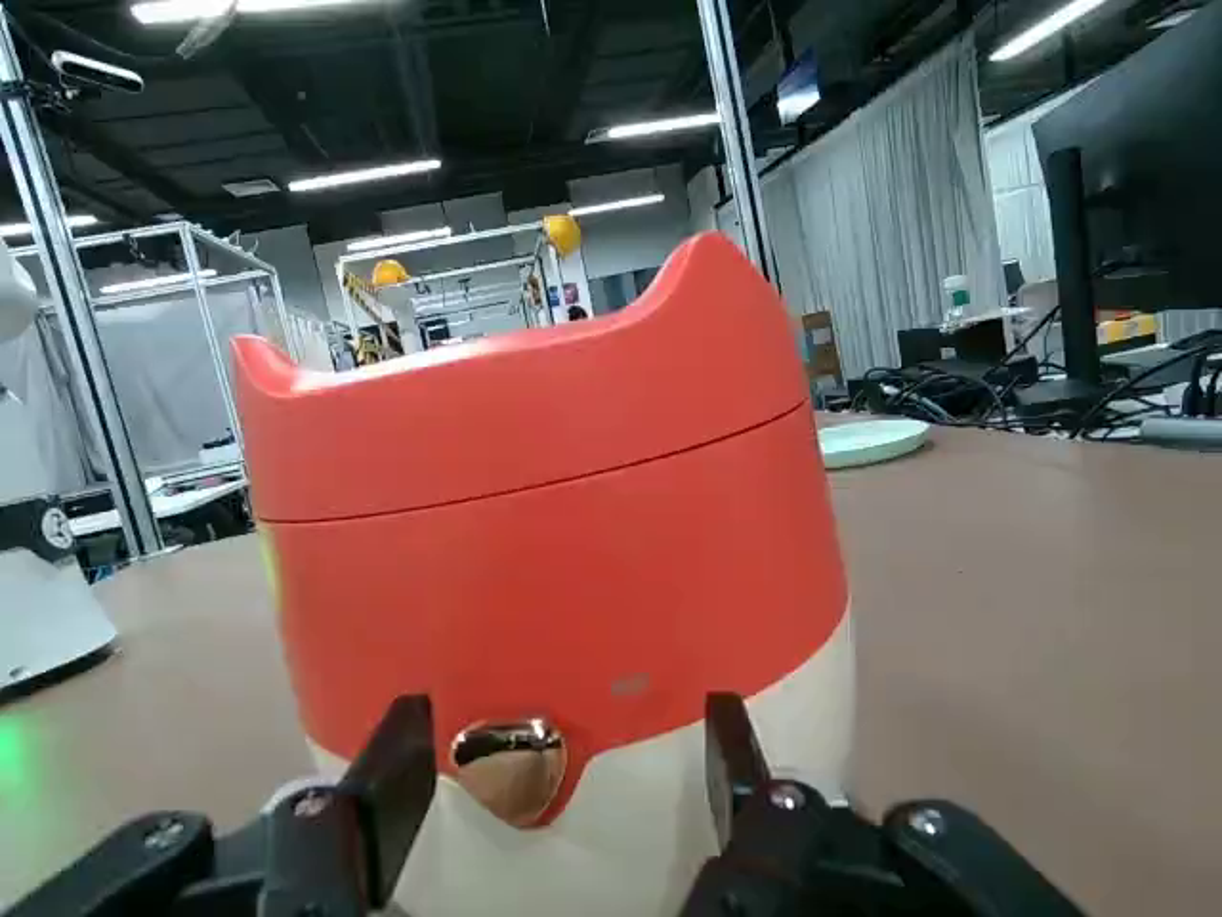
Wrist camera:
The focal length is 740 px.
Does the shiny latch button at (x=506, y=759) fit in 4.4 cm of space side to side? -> yes
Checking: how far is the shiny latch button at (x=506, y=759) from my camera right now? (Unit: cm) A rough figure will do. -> I'd estimate 16 cm.
